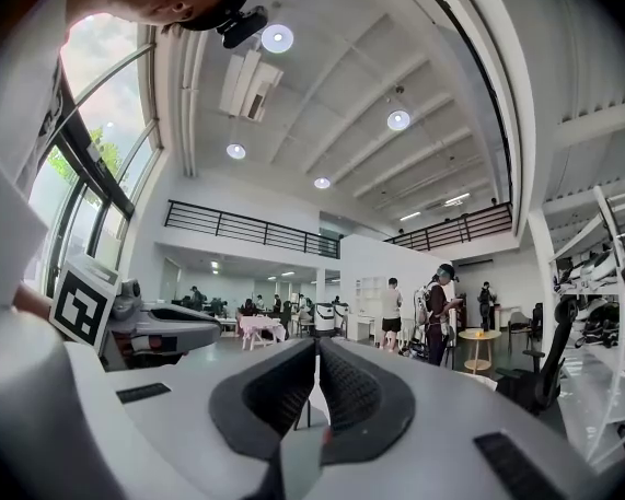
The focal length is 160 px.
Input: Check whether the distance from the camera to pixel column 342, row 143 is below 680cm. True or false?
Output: True
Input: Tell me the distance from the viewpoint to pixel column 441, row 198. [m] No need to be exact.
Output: Maybe 6.35m.
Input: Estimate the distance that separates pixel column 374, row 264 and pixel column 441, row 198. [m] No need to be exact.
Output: roughly 5.26m
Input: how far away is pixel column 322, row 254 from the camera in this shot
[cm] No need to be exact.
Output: About 624cm.
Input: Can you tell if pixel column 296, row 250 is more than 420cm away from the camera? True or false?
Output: True
